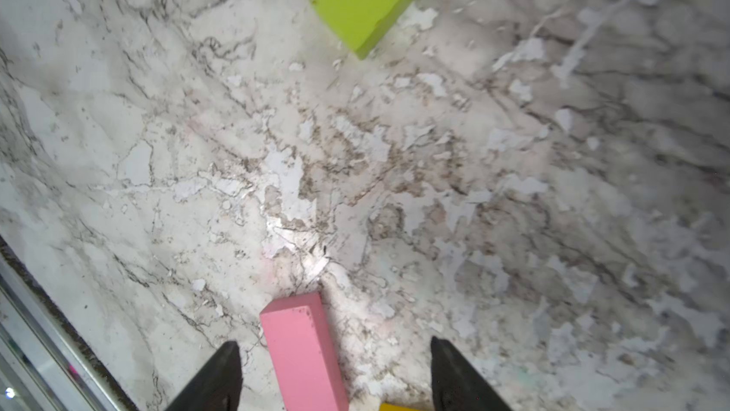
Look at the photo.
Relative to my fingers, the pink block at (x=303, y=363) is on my left.
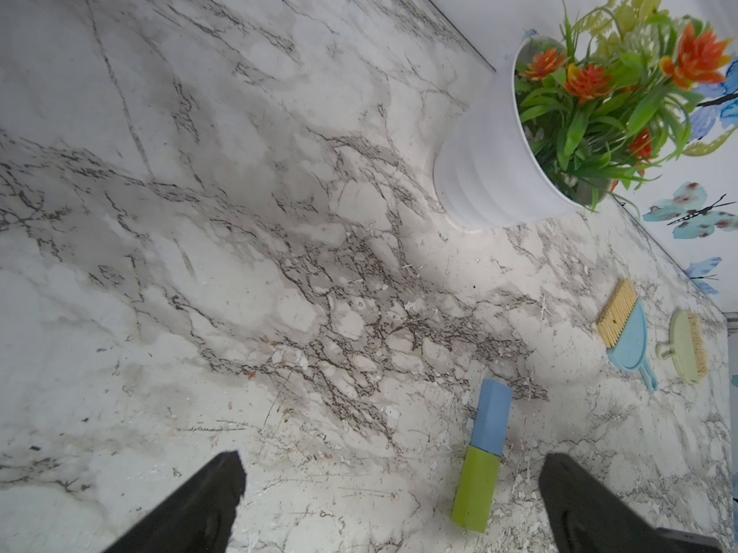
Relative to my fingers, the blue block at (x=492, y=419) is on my right.
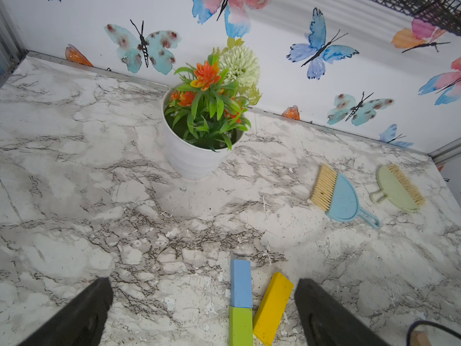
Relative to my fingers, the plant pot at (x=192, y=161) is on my left.
